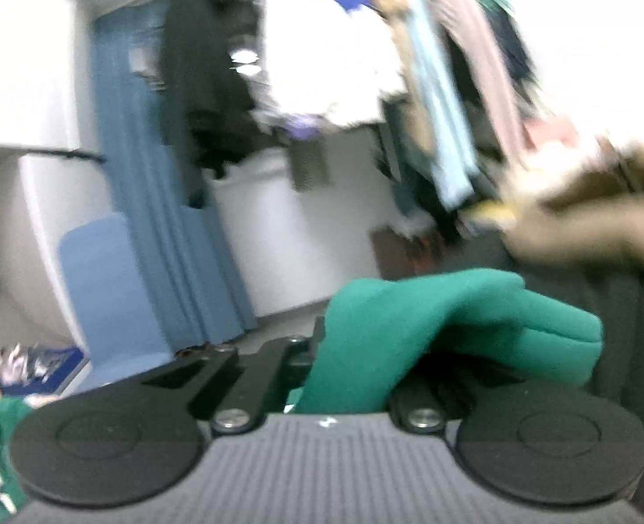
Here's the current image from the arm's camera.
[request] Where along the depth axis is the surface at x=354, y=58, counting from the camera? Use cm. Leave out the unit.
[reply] 101.3
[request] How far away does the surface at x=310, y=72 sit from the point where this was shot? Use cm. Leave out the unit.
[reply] 95.6
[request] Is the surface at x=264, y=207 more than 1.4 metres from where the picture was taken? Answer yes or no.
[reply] yes
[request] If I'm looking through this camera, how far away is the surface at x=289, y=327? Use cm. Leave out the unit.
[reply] 198.2
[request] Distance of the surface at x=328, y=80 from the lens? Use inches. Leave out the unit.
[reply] 38.5
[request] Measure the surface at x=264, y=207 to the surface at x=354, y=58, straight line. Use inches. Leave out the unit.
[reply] 49.6
